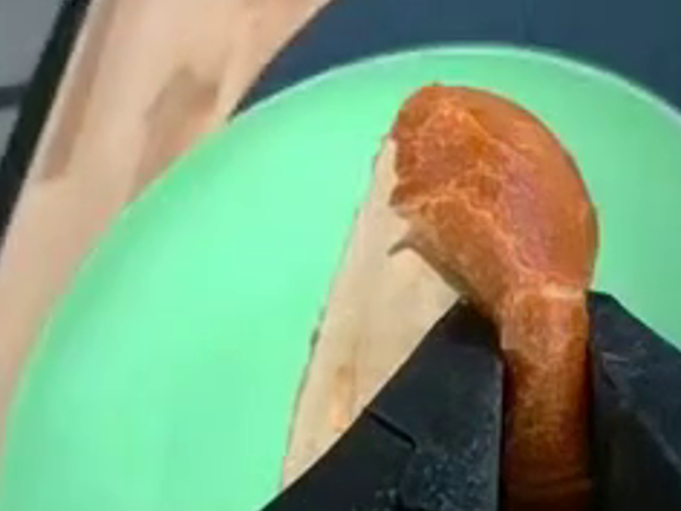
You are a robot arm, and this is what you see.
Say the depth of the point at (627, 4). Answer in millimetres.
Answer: 361 millimetres
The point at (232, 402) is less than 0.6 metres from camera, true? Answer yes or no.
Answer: Yes
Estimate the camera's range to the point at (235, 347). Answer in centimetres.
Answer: 34.5 centimetres
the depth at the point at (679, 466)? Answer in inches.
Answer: 2.6 inches
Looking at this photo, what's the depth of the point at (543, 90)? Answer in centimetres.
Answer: 31.3 centimetres
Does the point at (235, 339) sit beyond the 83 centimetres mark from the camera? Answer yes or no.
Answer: No
